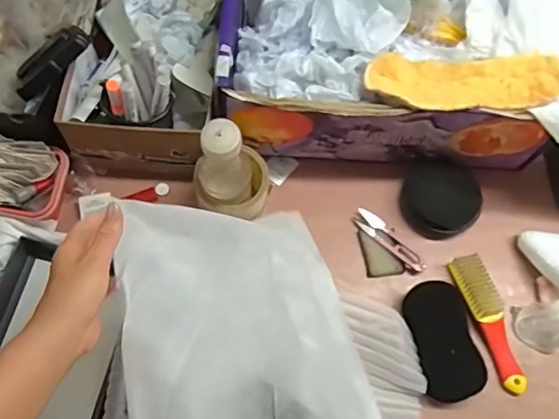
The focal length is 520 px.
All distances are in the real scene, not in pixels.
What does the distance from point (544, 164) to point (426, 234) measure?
18.8 cm

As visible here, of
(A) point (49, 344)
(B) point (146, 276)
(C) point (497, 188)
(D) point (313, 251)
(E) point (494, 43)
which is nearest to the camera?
(A) point (49, 344)

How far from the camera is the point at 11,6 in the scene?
59.4cm

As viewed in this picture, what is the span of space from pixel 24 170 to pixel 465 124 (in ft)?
1.728

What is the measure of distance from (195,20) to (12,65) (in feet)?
0.798

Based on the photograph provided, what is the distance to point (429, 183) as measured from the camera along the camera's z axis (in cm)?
68.7

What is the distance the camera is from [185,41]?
668mm

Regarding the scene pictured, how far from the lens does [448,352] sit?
1.963ft

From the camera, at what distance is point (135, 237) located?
0.489 m

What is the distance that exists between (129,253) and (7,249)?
0.223m

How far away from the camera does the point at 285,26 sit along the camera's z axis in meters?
0.619

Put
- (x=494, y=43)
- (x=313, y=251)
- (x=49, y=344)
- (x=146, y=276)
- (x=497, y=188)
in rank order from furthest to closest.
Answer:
(x=497, y=188), (x=494, y=43), (x=313, y=251), (x=146, y=276), (x=49, y=344)

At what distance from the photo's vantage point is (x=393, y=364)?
0.582m

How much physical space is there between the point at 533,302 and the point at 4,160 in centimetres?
66.3

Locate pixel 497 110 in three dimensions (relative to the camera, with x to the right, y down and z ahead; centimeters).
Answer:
(22.9, -10.6, 59.0)

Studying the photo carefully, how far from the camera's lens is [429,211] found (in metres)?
0.683

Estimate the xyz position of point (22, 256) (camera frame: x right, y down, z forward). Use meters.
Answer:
(-0.316, 0.059, 0.603)

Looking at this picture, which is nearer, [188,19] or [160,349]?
[160,349]

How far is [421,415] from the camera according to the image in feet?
1.936

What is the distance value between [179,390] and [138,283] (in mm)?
112

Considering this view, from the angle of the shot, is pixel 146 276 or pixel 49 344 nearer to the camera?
pixel 49 344

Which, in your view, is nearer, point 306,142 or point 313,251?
point 313,251

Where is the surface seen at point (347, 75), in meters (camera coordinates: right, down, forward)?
(0.073, -0.149, 0.590)
